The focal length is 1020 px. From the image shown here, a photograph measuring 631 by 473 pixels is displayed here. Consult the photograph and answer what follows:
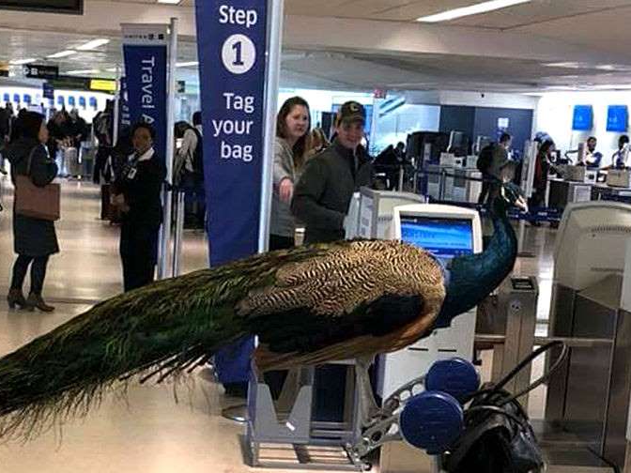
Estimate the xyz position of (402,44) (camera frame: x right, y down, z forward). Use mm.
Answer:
(1010, -2235, 11864)

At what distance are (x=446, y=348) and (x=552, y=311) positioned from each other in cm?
102

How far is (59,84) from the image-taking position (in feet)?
82.5

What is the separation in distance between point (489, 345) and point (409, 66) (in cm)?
1318

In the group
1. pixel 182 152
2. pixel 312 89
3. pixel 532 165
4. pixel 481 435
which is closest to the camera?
pixel 481 435

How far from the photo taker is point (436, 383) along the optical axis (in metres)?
2.64

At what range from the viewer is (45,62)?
22.9 m

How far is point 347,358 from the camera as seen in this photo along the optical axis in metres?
2.48

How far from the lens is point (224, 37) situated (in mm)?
4855

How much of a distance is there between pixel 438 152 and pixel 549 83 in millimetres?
4590

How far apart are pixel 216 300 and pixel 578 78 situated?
16.2 meters

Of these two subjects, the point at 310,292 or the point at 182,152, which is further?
the point at 182,152

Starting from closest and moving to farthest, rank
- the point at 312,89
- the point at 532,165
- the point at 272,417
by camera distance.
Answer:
the point at 272,417 → the point at 532,165 → the point at 312,89

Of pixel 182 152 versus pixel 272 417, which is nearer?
pixel 272 417

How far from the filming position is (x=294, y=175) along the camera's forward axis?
19.4 ft

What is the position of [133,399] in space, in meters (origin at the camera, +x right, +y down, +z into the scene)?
(-1.07, 0.96, 5.93)

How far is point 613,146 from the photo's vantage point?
2305 centimetres

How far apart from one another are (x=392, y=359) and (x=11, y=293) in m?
4.32

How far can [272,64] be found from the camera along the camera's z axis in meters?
4.87

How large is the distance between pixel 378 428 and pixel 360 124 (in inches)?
115

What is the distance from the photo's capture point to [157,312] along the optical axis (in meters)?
2.46

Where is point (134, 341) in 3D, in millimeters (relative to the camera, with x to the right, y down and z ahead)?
(-436, 253, 2435)

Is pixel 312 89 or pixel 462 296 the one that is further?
pixel 312 89
